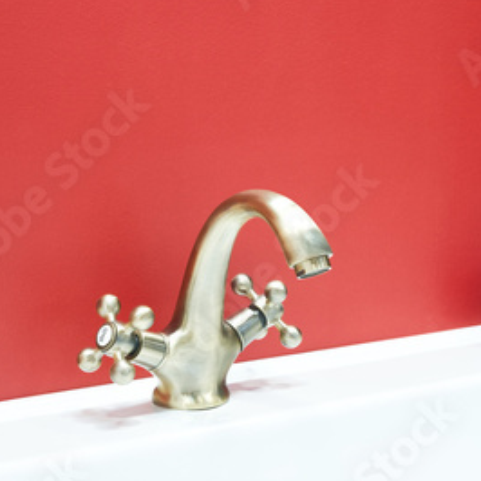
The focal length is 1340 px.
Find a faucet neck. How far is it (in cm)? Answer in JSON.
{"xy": [221, 246], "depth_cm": 95.9}
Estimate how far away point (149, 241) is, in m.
1.006
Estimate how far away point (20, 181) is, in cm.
95.7
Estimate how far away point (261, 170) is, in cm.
104.8
